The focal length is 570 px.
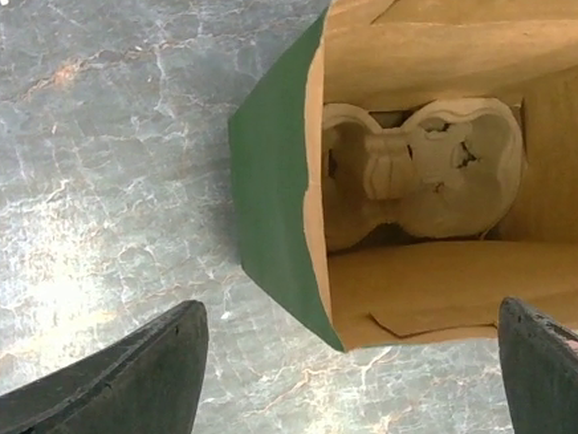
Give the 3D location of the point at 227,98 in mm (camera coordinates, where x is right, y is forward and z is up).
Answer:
(-43, 431, 86)

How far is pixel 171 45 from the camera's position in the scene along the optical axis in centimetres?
42.2

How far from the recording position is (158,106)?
42.2cm

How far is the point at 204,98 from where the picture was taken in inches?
16.87

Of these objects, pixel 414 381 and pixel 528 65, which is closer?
pixel 528 65

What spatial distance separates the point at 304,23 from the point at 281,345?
0.812 ft

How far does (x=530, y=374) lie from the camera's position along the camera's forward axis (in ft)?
0.373

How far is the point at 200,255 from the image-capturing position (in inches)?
17.04

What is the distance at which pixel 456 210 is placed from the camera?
1.439 ft

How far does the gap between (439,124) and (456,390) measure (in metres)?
0.232

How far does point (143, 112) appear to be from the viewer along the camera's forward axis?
0.420 metres

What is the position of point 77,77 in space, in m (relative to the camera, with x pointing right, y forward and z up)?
(-0.141, 0.411, 0.094)

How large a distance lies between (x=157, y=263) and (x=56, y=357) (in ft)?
0.307

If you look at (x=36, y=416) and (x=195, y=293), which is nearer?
(x=36, y=416)

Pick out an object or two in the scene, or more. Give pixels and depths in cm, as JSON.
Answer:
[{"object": "cardboard cup carrier", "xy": [424, 173], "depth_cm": 43.2}]

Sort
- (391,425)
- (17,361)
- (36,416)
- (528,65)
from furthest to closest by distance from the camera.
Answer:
(391,425), (17,361), (528,65), (36,416)

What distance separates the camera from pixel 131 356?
0.107 metres

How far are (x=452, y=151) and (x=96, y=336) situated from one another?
0.296 meters
